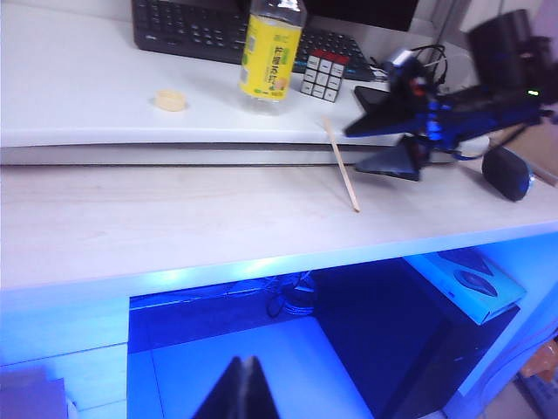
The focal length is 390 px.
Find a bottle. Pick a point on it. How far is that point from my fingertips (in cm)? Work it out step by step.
Where the fingertips would meet: pixel (247, 369), depth ≈ 9.5 cm
Bottle: pixel (275, 22), depth ≈ 45.1 cm
Forward = object depth - fingertip depth = 45.1 - 9.5 = 35.6 cm
Right of the fingertips ≈ -0.3 cm
Down from the fingertips ≈ -25.1 cm
Distance = √(forward² + right² + down²) = √(35.6² + (-0.3)² + (-25.1)²) = 43.6 cm
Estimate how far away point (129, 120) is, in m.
0.414
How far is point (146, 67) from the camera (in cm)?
55.7
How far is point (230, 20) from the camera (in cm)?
72.5
